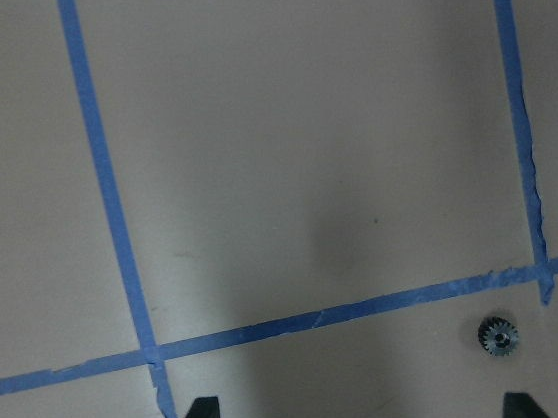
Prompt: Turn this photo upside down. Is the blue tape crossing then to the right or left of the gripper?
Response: left

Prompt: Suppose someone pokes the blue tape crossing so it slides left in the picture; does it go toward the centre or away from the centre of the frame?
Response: toward the centre

